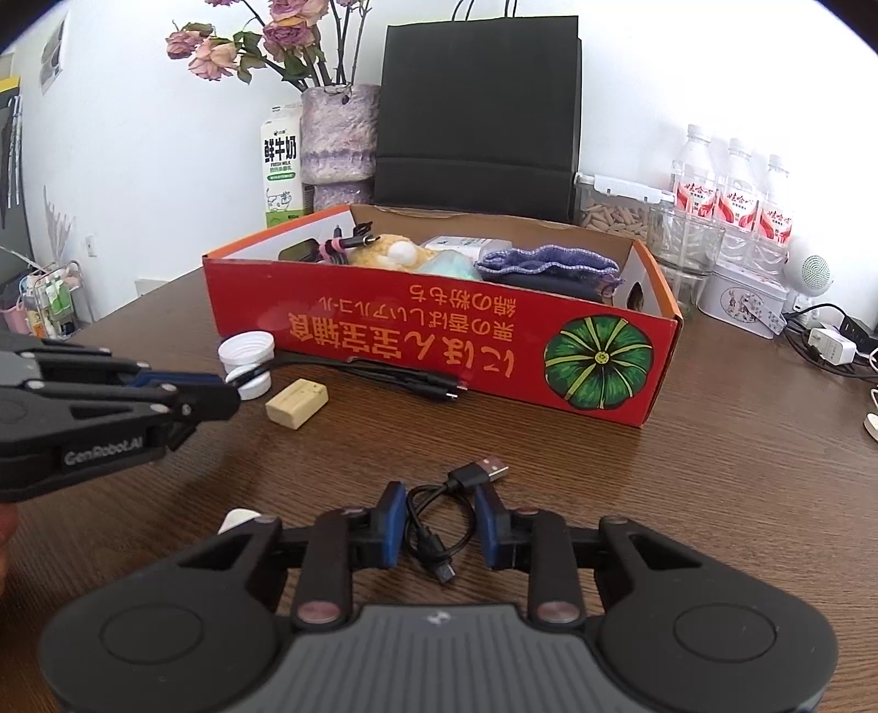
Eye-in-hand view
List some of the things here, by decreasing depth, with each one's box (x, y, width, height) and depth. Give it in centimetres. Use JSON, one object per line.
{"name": "white milk carton", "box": [261, 105, 44, 123], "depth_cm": 49.8}
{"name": "black paper bag", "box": [375, 16, 207, 206], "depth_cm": 39.3}
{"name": "clear plastic bottle", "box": [673, 124, 44, 94], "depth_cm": 37.4}
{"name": "clear plastic bottle", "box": [714, 138, 47, 126], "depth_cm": 36.0}
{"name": "white plastic cap", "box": [218, 331, 56, 43], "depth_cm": 25.5}
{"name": "blue folded cloth", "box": [476, 245, 147, 51], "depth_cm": 23.3}
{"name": "white plastic cap", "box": [226, 364, 45, 37], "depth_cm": 23.2}
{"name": "beige wooden block", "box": [266, 379, 62, 50], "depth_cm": 21.2}
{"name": "red cardboard box", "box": [203, 206, 479, 220], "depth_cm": 20.2}
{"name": "white plastic cap", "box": [218, 508, 43, 26], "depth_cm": 14.8}

